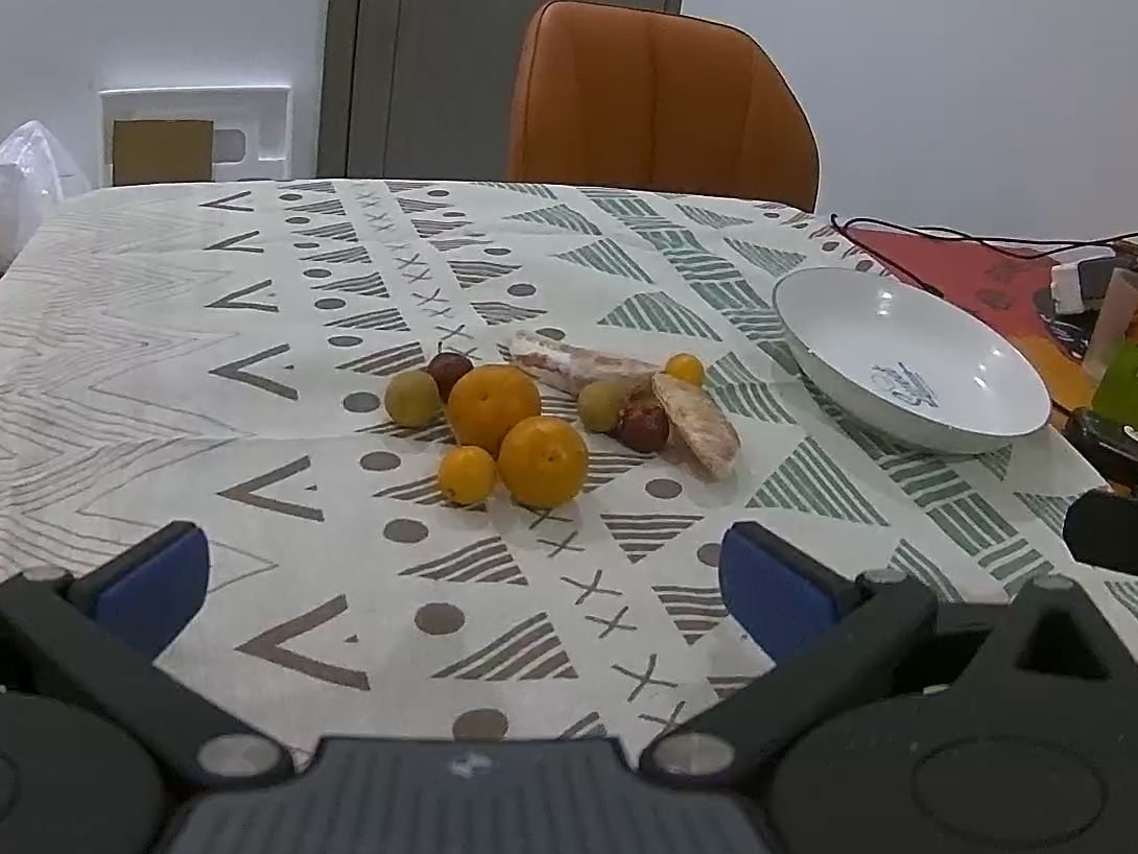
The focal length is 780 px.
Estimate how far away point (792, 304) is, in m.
0.464
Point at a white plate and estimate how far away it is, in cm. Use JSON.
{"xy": [891, 351], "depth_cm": 47.6}
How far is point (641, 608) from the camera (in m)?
0.273
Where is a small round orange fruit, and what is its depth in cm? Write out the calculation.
Position in the image: (542, 455)
Edge pixels: (543, 417), (543, 508)
Apparent span = 508 − 417 = 91 px
Physical span ≈ 3.8 cm
Distance = focal length × physical span / apparent span = 780 × 3.8 / 91 = 32.6 cm
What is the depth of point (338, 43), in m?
1.634
